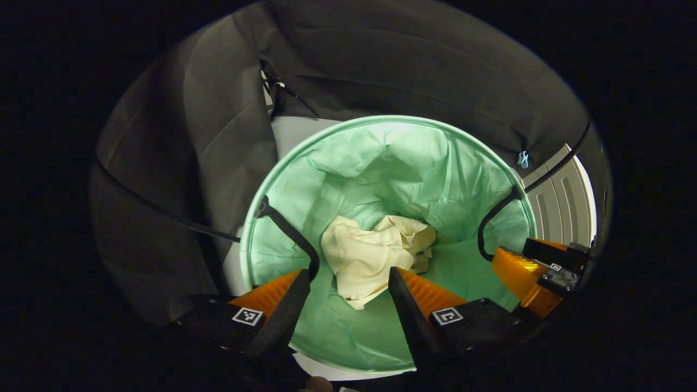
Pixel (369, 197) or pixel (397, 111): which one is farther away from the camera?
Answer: pixel (397, 111)
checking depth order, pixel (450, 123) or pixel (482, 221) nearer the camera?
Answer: pixel (482, 221)
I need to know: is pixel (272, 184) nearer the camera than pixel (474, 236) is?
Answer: yes
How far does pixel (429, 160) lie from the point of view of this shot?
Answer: 9.9 inches
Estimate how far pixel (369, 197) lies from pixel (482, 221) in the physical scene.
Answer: 9.8 inches
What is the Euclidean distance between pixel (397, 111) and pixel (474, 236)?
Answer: 30.2 inches
